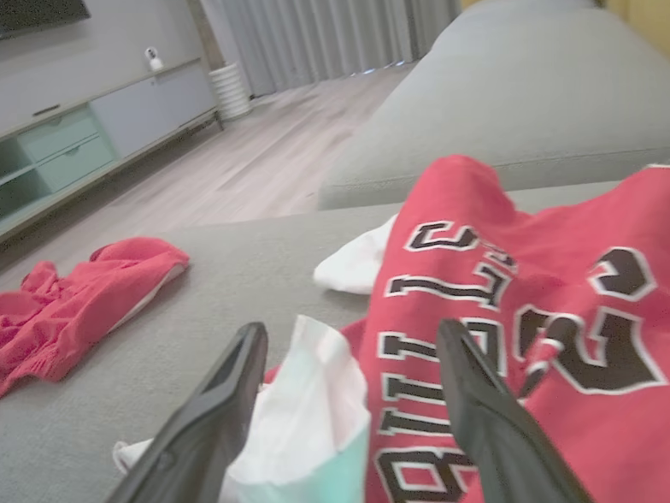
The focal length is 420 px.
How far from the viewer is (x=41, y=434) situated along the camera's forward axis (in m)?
0.28

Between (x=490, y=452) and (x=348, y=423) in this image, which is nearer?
(x=490, y=452)

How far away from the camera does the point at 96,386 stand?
29.9 cm

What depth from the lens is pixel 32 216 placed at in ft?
6.50

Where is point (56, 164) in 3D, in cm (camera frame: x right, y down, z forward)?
(-135.2, -41.9, 212.1)

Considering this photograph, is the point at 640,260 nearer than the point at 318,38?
Yes

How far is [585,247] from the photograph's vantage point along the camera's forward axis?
0.26 m

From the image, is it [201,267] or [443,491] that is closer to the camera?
[443,491]

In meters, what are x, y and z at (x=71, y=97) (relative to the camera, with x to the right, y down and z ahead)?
(-1.544, -0.900, 2.591)

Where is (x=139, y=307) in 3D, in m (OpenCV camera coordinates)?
(-0.168, 0.048, 0.363)

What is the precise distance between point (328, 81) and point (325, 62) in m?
0.18

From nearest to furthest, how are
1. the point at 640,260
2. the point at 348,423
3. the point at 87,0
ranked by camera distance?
the point at 348,423
the point at 640,260
the point at 87,0

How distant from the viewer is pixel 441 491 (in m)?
0.15

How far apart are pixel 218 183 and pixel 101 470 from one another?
1948mm

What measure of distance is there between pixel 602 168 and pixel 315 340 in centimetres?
46.2

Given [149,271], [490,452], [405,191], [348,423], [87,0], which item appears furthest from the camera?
[87,0]

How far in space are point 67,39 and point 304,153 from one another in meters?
1.67

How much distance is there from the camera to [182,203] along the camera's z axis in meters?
1.98

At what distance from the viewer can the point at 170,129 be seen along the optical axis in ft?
9.06

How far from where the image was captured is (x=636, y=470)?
0.13 metres

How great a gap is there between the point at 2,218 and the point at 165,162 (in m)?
1.07

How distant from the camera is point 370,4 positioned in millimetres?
3448

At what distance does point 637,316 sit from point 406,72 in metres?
3.26
